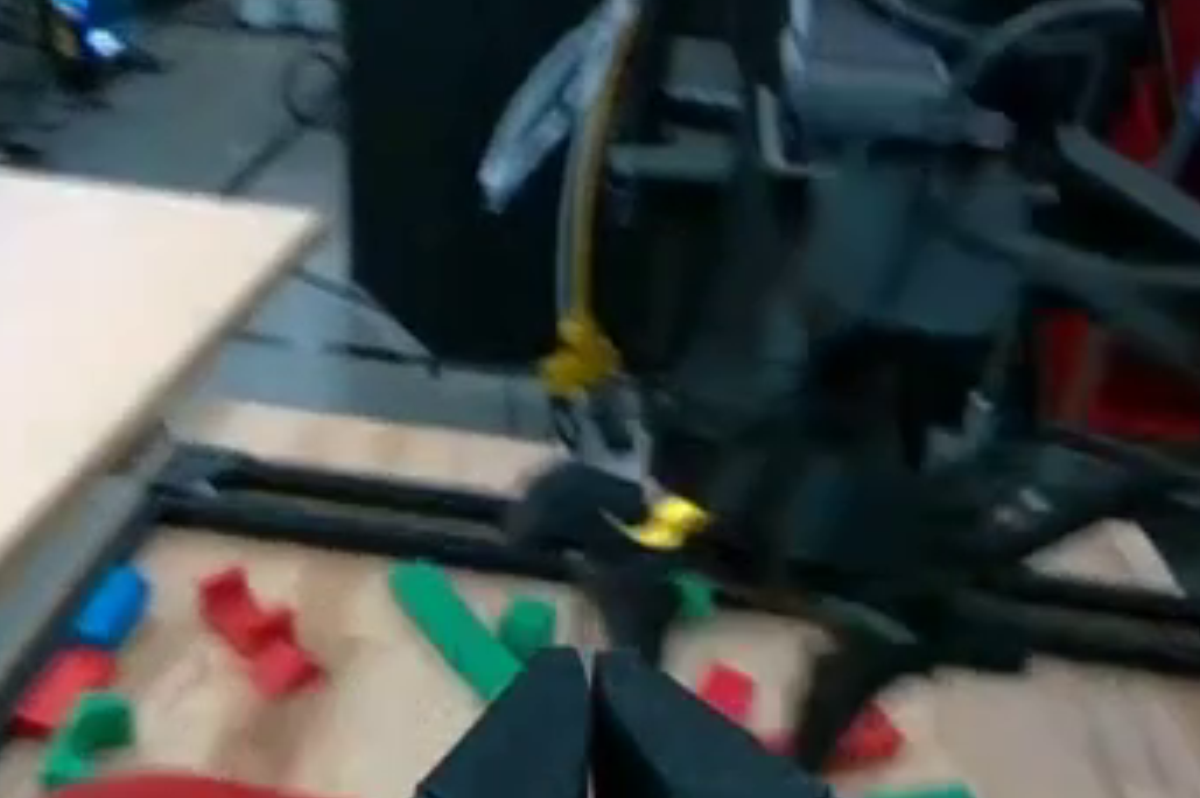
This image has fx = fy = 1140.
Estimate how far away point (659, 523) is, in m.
0.393
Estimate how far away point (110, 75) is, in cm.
470.2
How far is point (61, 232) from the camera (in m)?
1.101
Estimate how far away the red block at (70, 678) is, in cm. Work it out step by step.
Physical size ≈ 6.5 cm
Edges: (12, 730), (102, 651)
Size in pixels = √((102 − 12)² + (730 − 651)²) = 120 px
Distance from the camera = focal length × physical size / size in pixels = 1140 × 6.5 / 120 = 61.8 cm
